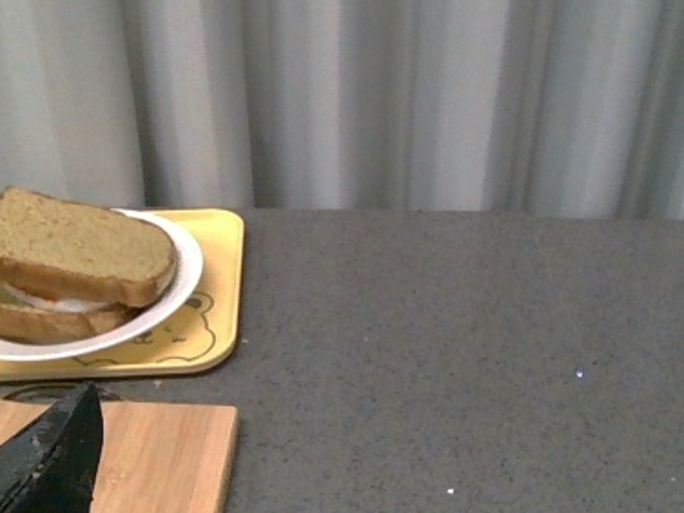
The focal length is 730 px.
lens-to-pixel 289,49 distance: 68.3 cm
front-most of pixel 498,2, pixel 300,394: Pixel 300,394
pixel 307,329 depth from viewpoint: 55.8 cm
